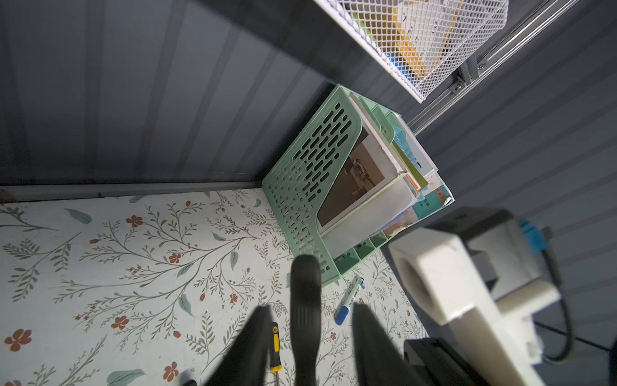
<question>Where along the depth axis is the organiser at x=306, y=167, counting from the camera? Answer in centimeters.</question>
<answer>Approx. 41.9 centimeters.</answer>
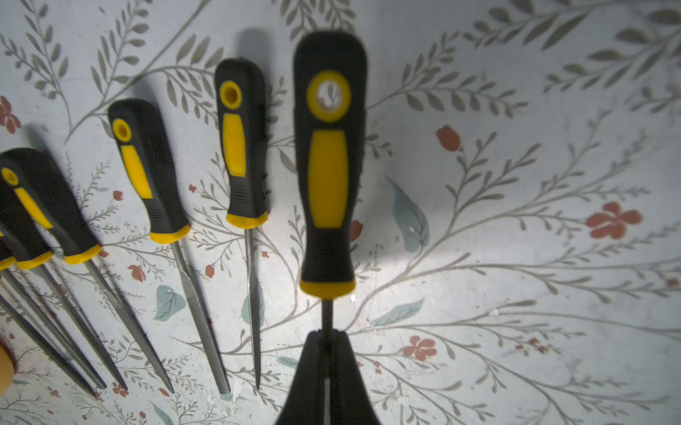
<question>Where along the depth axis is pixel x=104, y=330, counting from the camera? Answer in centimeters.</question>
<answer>Approx. 17.9 centimeters.</answer>
